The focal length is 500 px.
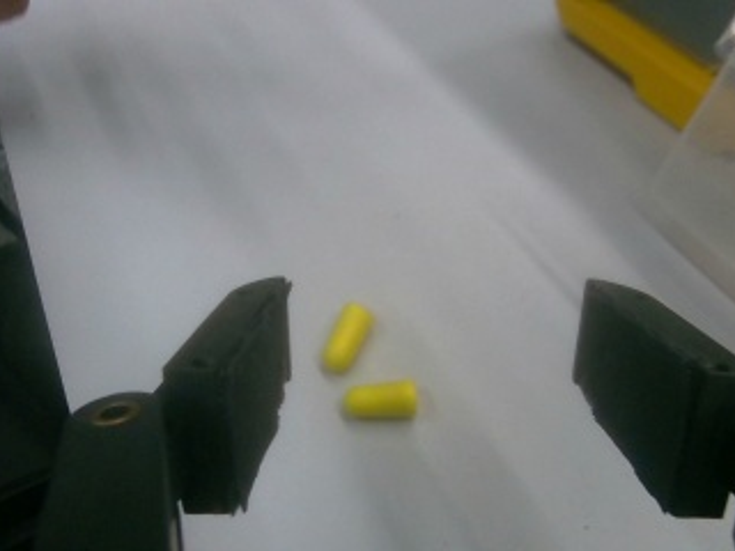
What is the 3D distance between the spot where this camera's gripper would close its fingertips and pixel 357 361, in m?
0.08

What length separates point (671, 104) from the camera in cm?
24.8

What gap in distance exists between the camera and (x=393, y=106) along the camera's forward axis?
0.26m

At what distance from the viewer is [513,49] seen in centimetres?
28.9

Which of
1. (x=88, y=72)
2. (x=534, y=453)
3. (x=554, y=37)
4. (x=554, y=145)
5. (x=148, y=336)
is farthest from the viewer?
(x=554, y=37)

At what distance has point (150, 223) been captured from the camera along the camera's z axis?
0.22 meters

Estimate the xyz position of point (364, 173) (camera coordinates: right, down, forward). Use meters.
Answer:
(-0.001, -0.048, 0.235)

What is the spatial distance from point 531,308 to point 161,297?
145 mm

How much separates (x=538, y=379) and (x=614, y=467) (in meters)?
0.04

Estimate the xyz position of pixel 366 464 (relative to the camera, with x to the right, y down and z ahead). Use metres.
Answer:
(0.000, 0.062, 0.164)

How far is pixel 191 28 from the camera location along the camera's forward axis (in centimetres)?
29.8

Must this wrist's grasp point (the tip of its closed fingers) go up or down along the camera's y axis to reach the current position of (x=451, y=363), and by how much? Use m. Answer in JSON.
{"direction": "down", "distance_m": 0.026}

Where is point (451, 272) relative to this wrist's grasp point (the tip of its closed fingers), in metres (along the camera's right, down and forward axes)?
(0.021, -0.008, 0.093)

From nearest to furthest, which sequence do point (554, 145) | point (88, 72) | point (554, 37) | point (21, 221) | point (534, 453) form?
point (534, 453) < point (21, 221) < point (554, 145) < point (88, 72) < point (554, 37)

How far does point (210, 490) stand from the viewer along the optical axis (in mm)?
69

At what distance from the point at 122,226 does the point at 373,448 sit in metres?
0.14

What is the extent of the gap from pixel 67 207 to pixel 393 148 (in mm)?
149

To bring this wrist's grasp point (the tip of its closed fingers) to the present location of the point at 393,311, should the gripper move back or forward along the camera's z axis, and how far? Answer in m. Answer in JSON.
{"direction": "forward", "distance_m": 0.083}

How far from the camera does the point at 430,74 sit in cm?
27.6

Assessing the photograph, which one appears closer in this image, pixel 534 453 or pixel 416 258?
pixel 534 453

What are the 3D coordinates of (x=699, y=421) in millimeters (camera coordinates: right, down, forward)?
(46, 20, 66)

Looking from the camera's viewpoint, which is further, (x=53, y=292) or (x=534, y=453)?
(x=53, y=292)

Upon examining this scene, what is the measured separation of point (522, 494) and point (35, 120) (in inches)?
10.92

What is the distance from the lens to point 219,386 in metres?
0.07

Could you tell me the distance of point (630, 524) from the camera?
153 mm

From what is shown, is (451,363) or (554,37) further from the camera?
(554,37)

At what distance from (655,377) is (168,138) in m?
0.24
